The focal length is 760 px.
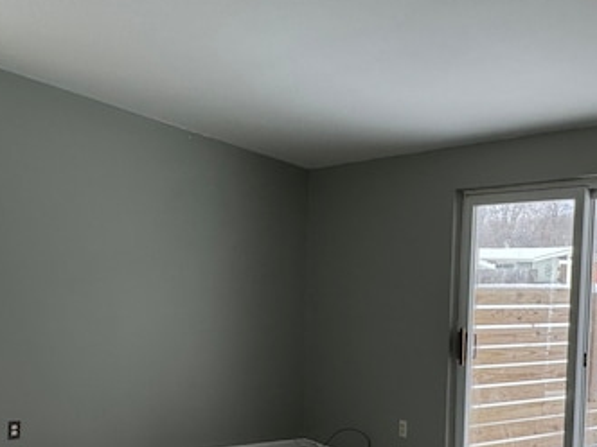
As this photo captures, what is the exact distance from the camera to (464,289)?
464cm

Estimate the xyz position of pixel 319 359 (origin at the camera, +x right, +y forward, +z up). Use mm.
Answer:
(156, 5679, -1035)

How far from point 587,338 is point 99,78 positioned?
311cm

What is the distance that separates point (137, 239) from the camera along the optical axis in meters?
5.09

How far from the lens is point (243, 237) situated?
556 cm

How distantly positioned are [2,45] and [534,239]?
10.3 feet

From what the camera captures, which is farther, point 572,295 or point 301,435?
point 301,435

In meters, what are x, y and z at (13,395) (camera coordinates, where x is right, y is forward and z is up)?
(-1.76, 4.58, -1.06)

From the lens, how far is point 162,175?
523 cm

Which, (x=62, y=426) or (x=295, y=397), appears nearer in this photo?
(x=62, y=426)

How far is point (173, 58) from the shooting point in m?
3.99

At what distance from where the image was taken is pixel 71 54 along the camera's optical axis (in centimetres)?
422

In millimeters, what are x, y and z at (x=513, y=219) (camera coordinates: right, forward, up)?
(1244, 4444, 15)

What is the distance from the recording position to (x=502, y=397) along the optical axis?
175 inches

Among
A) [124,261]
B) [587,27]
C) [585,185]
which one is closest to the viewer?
[587,27]

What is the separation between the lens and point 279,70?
392 centimetres

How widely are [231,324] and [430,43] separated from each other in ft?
9.30

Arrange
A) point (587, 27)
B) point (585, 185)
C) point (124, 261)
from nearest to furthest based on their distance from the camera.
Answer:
point (587, 27), point (585, 185), point (124, 261)

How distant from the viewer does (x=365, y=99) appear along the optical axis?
4.11 metres

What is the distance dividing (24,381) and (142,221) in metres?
1.29

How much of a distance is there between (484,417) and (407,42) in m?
2.38

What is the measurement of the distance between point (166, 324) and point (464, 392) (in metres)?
2.05

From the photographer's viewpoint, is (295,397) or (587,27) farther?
(295,397)
